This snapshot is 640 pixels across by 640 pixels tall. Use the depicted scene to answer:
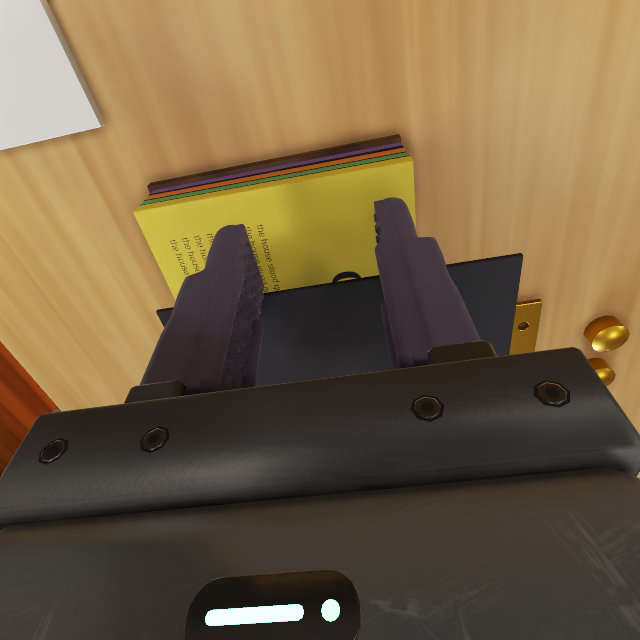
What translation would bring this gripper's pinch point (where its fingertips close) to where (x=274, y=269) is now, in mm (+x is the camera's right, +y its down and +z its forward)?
(-23, -1, 76)

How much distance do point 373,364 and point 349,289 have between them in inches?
1.63

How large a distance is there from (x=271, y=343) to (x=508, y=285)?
0.096 m

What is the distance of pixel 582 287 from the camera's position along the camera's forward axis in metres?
0.281

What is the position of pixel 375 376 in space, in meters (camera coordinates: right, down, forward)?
(0.009, 0.009, 0.068)

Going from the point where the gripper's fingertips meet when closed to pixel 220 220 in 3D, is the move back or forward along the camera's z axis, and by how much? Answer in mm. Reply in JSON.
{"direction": "forward", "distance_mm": 59}

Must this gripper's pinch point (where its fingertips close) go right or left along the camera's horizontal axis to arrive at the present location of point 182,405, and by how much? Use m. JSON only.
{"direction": "left", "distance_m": 0.022}

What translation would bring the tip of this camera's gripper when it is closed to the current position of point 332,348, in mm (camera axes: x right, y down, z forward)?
(7, 39, 23)

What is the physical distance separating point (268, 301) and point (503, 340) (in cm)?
9.9

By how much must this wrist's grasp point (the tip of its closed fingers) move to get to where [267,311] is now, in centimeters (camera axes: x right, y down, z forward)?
(-1.9, 2.4, 1.1)

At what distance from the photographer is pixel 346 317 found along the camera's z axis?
6.47 inches

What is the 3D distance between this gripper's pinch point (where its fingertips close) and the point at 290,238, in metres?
0.068

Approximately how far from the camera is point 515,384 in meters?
0.062

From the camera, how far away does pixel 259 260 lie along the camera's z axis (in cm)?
22.4

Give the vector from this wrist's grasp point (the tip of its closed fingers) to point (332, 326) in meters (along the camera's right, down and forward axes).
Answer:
(0.007, 0.030, 0.016)

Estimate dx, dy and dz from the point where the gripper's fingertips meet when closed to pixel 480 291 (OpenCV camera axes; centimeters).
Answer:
(6.3, 1.6, 0.6)

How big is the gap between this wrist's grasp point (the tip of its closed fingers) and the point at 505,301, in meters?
0.077

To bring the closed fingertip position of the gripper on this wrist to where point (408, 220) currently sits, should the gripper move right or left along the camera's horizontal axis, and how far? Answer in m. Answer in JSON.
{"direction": "right", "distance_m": 0.029}

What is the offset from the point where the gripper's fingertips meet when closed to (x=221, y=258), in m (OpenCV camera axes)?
(-0.029, 0.008, -0.024)

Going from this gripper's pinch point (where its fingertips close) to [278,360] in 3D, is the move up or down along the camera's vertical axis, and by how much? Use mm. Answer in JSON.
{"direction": "down", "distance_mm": 45}
